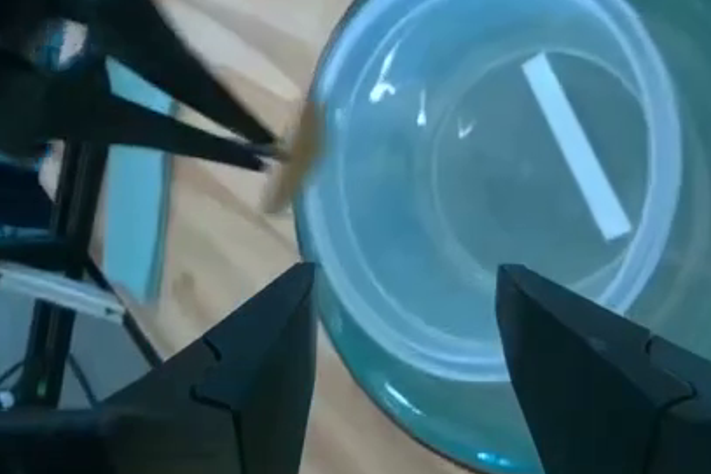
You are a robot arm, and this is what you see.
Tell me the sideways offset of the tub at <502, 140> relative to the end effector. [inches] Right: 2.2 inches
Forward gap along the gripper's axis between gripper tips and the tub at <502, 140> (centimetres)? Approx. 17.1 centimetres
